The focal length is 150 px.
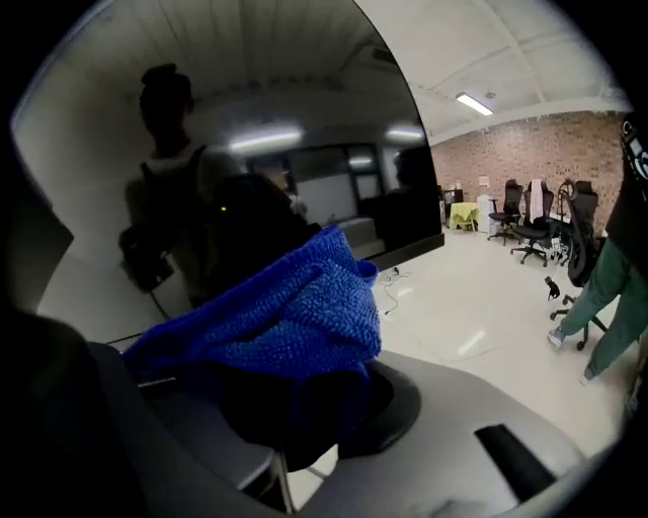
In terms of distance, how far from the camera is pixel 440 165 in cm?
329.5

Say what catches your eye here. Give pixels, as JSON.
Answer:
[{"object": "dark screen", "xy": [234, 193]}, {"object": "blue cloth", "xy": [289, 315]}]

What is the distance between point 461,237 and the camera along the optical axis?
2.554 meters

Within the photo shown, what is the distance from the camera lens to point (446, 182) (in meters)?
3.343
